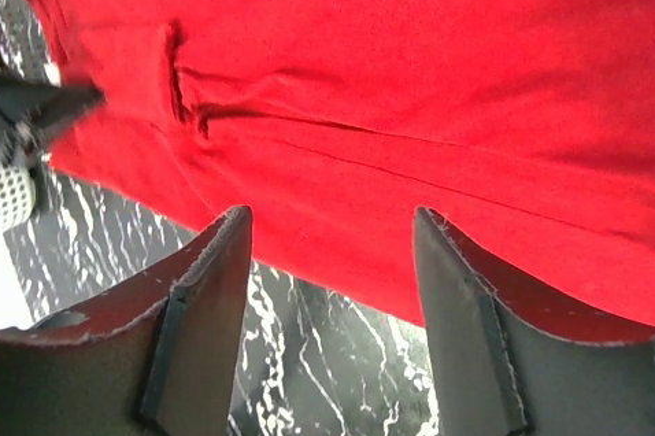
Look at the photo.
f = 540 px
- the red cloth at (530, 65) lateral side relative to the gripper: right
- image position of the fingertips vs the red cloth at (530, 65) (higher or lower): lower
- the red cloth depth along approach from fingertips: 10.9 cm
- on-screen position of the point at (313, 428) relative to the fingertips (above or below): below
